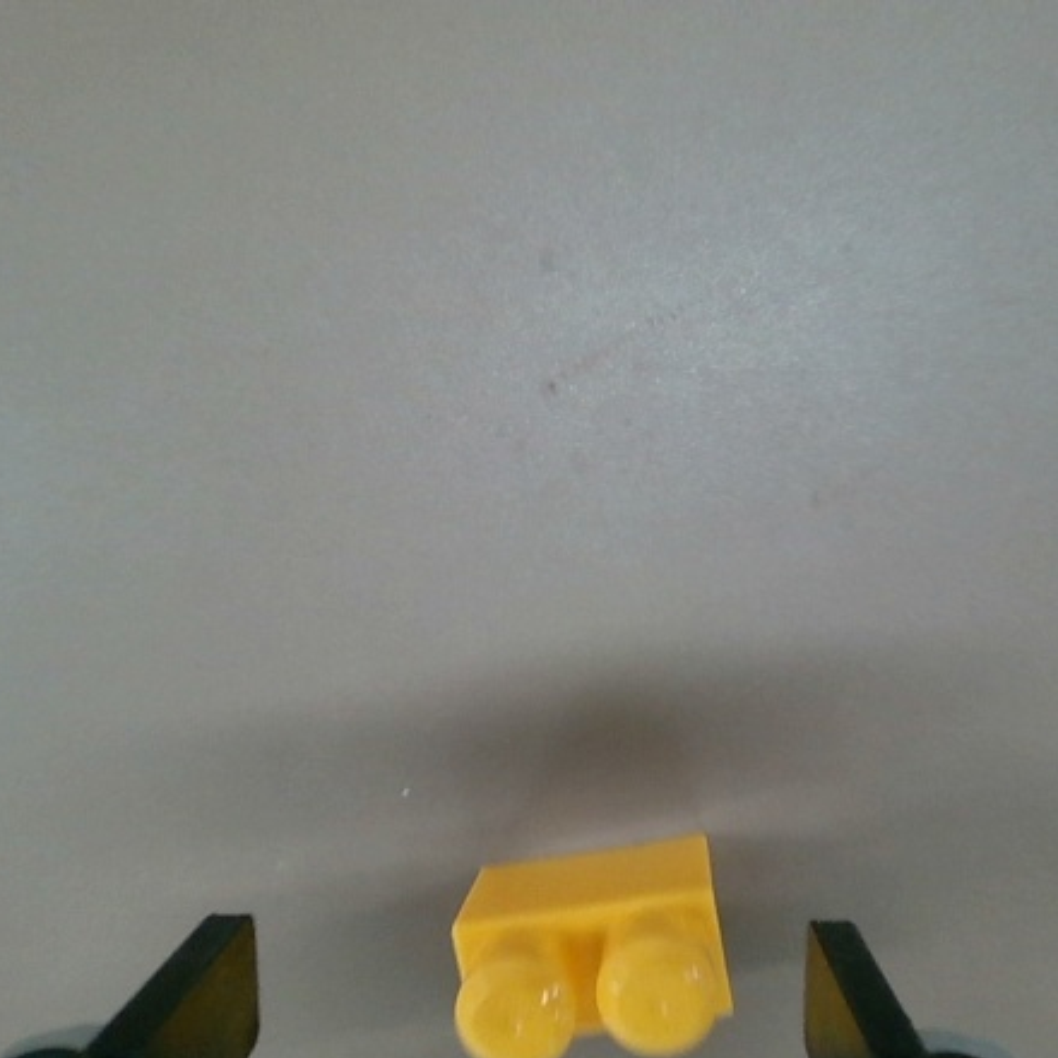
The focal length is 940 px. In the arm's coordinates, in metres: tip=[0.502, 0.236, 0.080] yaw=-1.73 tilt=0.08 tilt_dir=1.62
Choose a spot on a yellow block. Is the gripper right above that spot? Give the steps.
Yellow block: pixel (583, 943)
Going straight down, the gripper lands at: (579, 787)
Gap right in the image ≈ 0.004 m
Gap up in the image ≈ -0.026 m
Image right, in the arm's axes = (cos(yaw), sin(yaw)) = (cos(-1.73), sin(-1.73)) = (-0.159, -0.987)
Image up, in the arm's axes = (-sin(yaw), cos(yaw)) = (0.987, -0.159)
Move = gap right × image right + gap up × image up = 0.004 × (-0.159, -0.987) + (-0.026) × (0.987, -0.159) = (-0.026, 0.000) m
Target = tip + move = (0.502, 0.236) + (-0.026, 0.000) = (0.476, 0.236) m
Distance to move = √((-0.026)² + 0.000²) = 0.026 m
Lined up (within 0.02 m)? 0.026 ≥ 0.02, so no
